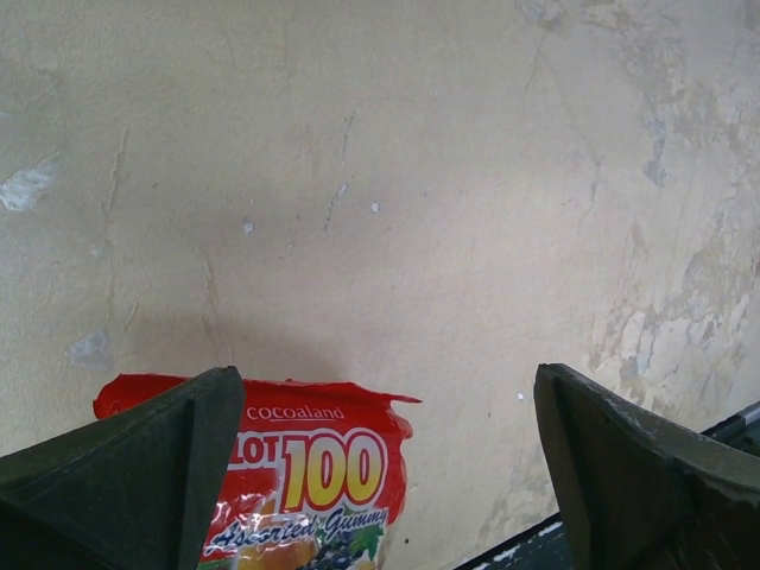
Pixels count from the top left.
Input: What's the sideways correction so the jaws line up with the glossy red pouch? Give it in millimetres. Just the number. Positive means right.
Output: -30
